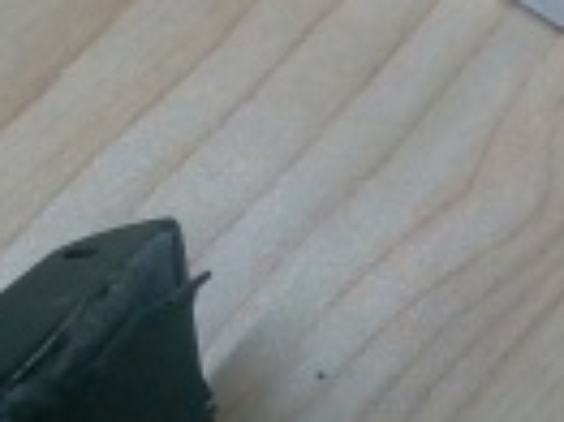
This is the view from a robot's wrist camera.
(1) Distance, the spot at (277, 238) to the table at (505, 307)? Don't use digits.
Solution: Three centimetres.
(2) Distance, the spot at (320, 359) to the spot at (170, 161)? Don't use digits.
Solution: Three centimetres.
(3) Need the farther of the table at (505, 307) and the spot at (148, 135) from the camera.
Solution: The spot at (148, 135).
(4) 29 centimetres — is the spot at (170, 161) closer than that to the camera?
Solution: Yes.
(5) Give me the range from the camera to the spot at (277, 238). Don't use digits.
Solution: Eleven centimetres.
